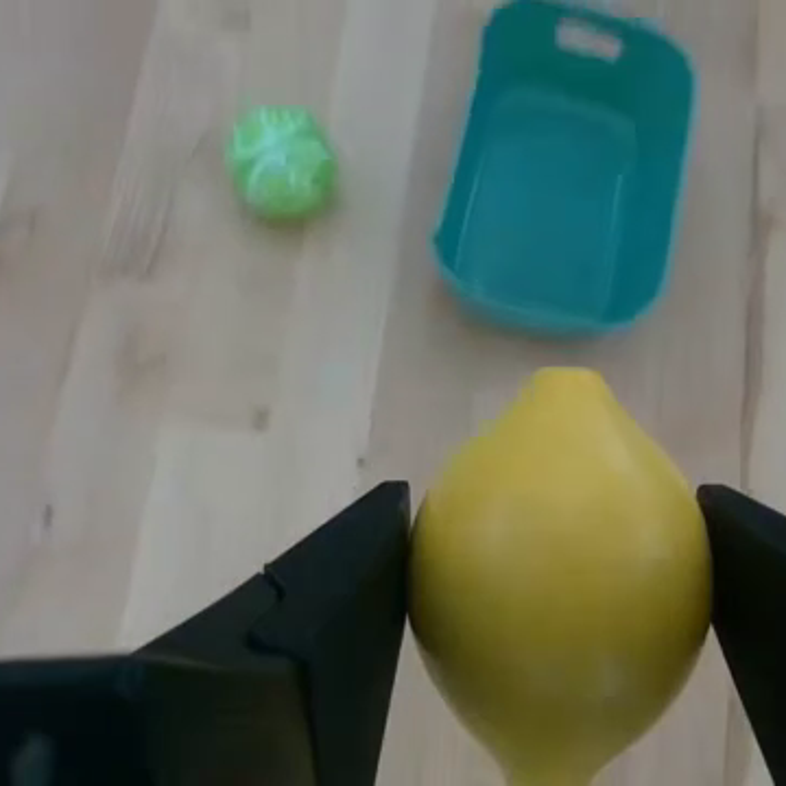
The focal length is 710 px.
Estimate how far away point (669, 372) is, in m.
0.364
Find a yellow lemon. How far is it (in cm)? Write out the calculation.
Position in the image: (562, 579)
Endpoints: (453, 458), (663, 706)
Apparent size = sqrt((663 - 453)^2 + (706 - 458)^2) = 325 px
Real size: about 4.1 cm
Depth = focal length * real size / apparent size = 710 * 4.1 / 325 = 9.0 cm
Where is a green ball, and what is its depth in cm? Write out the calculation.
Position in the image: (280, 156)
Endpoints: (280, 108), (280, 217)
Apparent size = 217 - 108 = 109 px
Real size: about 4.8 cm
Depth = focal length * real size / apparent size = 710 * 4.8 / 109 = 31.3 cm
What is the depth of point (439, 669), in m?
0.091
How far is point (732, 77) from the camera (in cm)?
40.7
